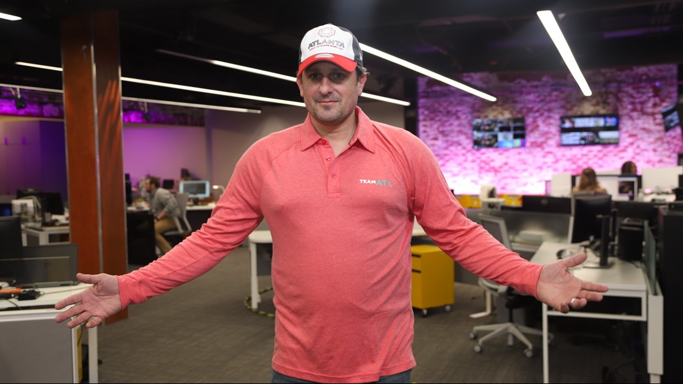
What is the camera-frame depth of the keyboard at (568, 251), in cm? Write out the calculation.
Edge pixels: (556, 256), (583, 247)
True span parallel to the image plane ≈ 21.0 cm
Span in pixels = √((583 − 556)² + (256 − 247)²) = 28 px
Focal length ≈ 590 px
Depth = focal length × true span / span in pixels = 590 × 21.0 / 28 = 442.5 cm
